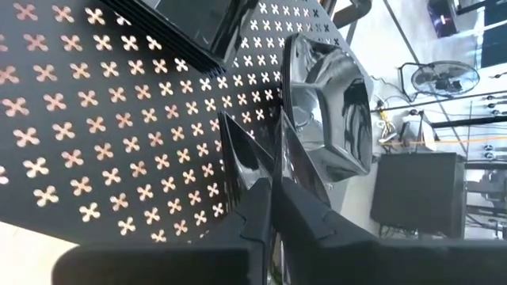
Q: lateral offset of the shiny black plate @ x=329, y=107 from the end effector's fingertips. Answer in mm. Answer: Right 40 millimetres.
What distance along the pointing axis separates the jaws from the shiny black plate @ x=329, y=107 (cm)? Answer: Approx. 7.0 centimetres.
